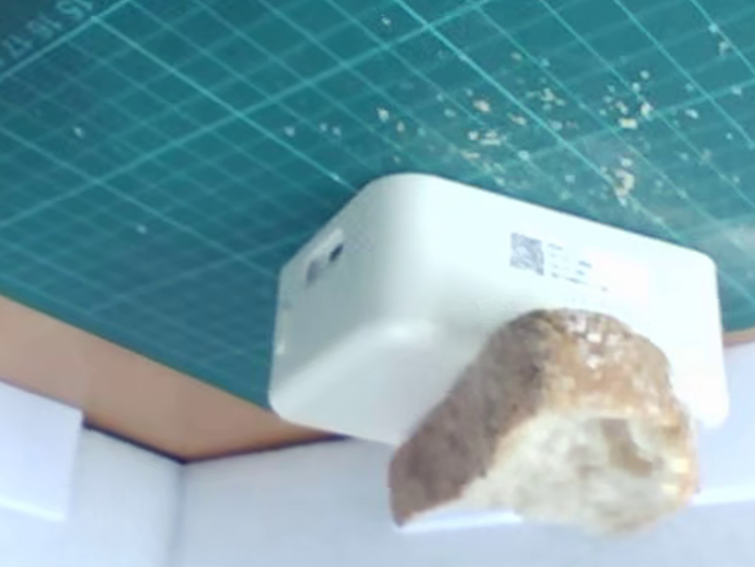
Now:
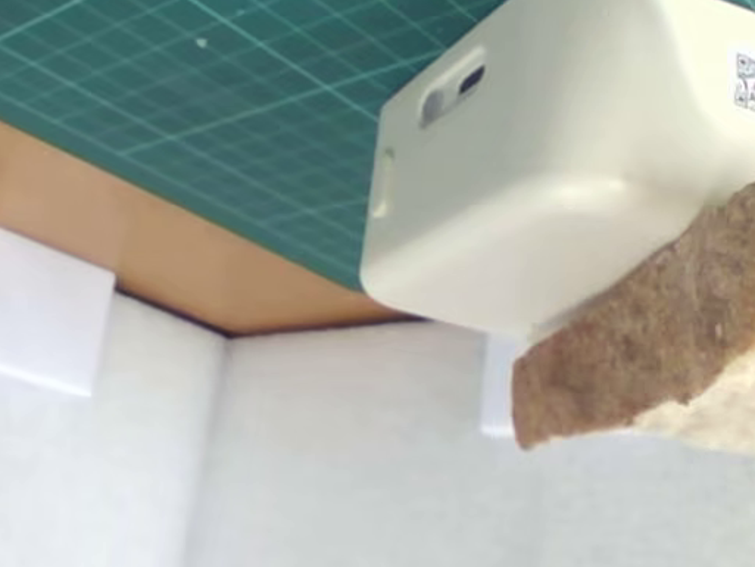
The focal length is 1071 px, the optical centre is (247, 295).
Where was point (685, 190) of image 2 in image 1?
[476, 328]
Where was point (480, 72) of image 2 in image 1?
[340, 246]
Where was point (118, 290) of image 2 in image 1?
[86, 426]
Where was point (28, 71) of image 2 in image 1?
[11, 254]
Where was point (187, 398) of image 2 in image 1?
[149, 514]
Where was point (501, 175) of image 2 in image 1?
[354, 320]
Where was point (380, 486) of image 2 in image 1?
out of view
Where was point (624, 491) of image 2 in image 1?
out of view
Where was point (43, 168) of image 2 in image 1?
[22, 325]
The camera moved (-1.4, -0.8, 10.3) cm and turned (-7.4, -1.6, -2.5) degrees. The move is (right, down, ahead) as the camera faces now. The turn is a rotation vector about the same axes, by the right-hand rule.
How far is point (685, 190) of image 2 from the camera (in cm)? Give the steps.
In image 1: (476, 328)
Lens distortion: small
With the camera's turn undone = (476, 328) rotated by (7.4, 1.6, 2.5) degrees = (510, 200)
Disparity in x = 510 - 685 = -175 px
Pixels from centre = 510 - 247 = 263 px
Depth = (focal length * move right - pixels from centre * move ahead) / disparity = (1071 * (-1.4) - 263 * 10.3) / (-175) = (-1499.4 - 2708.9) / (-175) = -4208.3 / (-175) = 24.0 cm
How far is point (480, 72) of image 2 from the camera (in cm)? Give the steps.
In image 1: (340, 246)
Lens distortion: small
With the camera's turn undone = (340, 246) rotated by (7.4, 1.6, 2.5) degrees = (377, 110)
Disparity in x = 377 - 480 = -103 px
Pixels from centre = 377 - 247 = 130 px
Depth = (focal length * move right - pixels from centre * move ahead) / disparity = (1071 * (-1.4) - 130 * 10.3) / (-103) = (-1499.4 - 1339) / (-103) = -2838.4 / (-103) = 27.6 cm
